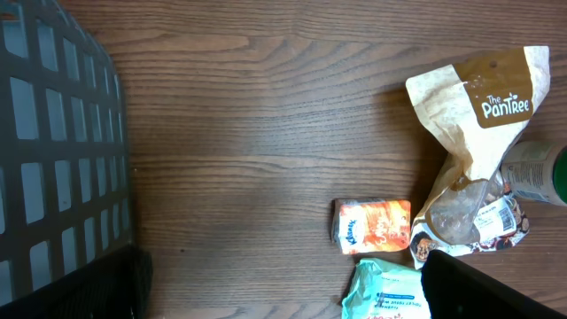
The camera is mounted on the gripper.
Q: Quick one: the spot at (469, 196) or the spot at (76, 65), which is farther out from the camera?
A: the spot at (469, 196)
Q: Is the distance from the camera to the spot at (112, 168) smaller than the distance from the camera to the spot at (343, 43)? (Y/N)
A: Y
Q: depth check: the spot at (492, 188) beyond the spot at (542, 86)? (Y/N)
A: Y
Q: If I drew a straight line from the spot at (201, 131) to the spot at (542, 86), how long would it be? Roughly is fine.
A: approx. 33 centimeters
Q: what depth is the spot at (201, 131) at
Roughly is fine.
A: approx. 29 centimeters
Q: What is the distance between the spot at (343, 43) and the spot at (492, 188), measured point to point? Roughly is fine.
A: approx. 23 centimeters
